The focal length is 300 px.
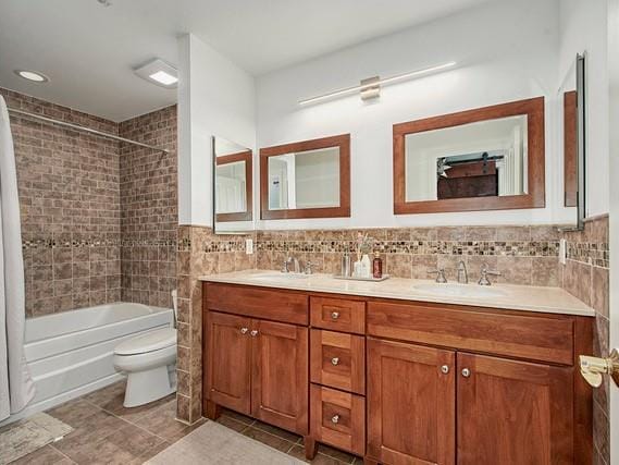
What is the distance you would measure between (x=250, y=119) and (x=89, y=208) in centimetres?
211

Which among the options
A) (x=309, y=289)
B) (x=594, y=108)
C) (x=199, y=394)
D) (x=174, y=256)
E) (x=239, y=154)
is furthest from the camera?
(x=174, y=256)

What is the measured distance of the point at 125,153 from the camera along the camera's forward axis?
11.6 ft

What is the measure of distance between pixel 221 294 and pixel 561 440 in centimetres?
180

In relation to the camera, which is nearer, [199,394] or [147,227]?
[199,394]

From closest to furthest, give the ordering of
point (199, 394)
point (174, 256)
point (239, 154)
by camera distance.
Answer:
point (199, 394), point (239, 154), point (174, 256)

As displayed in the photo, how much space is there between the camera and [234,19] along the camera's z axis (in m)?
1.90

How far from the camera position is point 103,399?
2.31 metres

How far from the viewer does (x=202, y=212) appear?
2.13m

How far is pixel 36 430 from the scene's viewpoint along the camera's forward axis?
1.94 meters

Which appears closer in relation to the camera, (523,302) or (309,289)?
(523,302)

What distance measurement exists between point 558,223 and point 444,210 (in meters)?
0.57

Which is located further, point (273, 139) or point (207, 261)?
point (273, 139)

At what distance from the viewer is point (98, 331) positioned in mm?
2544

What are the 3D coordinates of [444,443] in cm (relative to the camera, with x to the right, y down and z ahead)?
(58, 91, 127)

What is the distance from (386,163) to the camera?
2.03 meters

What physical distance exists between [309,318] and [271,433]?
83 cm

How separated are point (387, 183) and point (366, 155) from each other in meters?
0.26

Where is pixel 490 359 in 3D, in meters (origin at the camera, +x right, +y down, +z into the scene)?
(0.74, 0.52, 1.19)

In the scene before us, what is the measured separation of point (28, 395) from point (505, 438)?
2.78 m

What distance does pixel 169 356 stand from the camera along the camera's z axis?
7.54 ft

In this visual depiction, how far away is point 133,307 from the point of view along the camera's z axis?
131 inches

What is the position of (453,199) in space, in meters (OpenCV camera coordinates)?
(0.88, -0.20, 1.80)
